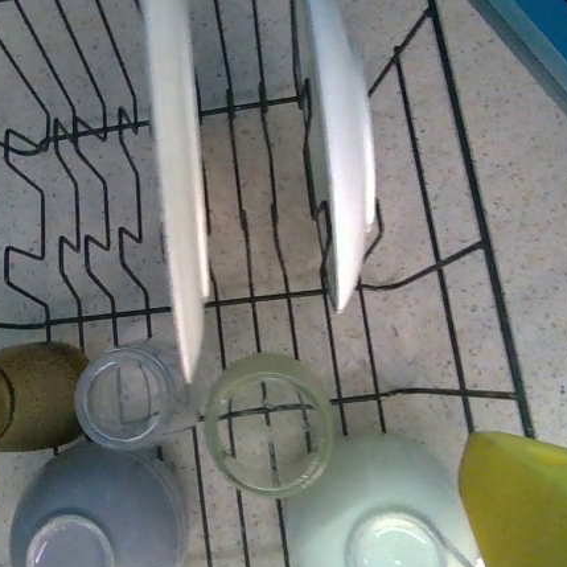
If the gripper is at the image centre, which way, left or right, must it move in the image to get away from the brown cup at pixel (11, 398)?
right
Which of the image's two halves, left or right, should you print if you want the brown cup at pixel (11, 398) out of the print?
right
